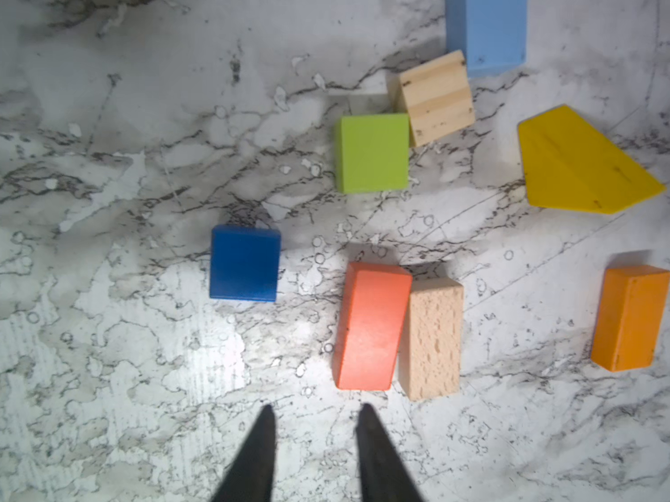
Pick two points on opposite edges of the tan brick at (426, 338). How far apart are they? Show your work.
Actual size ≈ 3.2 cm
Edge pixels: (401, 338), (461, 340)
Size in pixels = √((461 - 401)² + (340 - 338)²) = 60 px
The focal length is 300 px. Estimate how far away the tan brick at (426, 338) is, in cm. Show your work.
Depth = focal length × actual size / size in pixels = 300 × 3.2 / 60 = 16.0 cm
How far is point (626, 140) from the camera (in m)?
0.165
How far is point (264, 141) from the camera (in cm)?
13.6
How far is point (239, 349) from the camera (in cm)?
15.6
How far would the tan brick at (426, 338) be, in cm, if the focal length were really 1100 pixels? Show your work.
Depth = focal length × actual size / size in pixels = 1100 × 3.2 / 60 = 58.7 cm
